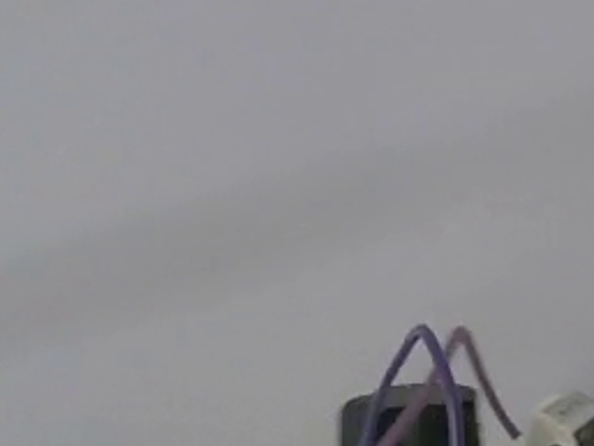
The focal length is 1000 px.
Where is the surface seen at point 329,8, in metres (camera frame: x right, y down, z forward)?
(0.024, -0.146, 0.707)

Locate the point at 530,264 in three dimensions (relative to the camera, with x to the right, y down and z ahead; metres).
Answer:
(0.189, 0.032, 0.793)

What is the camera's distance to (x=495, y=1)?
744mm

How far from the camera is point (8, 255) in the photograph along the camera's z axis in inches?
26.34

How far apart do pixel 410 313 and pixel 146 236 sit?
20.8 cm

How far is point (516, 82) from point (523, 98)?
0.046 feet

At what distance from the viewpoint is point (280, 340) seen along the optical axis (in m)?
0.737

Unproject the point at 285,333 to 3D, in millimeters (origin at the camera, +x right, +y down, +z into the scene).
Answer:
(-8, 81, 737)

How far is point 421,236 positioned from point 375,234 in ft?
0.124

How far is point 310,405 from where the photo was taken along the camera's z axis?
0.750m

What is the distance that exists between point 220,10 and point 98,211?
15.3 centimetres

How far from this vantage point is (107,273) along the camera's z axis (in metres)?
0.690

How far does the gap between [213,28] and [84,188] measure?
0.133 meters

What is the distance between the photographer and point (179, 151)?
69.1cm

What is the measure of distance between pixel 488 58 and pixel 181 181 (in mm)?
245

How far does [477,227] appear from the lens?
0.772 metres

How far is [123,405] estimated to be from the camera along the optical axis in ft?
2.324

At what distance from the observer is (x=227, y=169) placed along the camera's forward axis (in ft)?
2.308
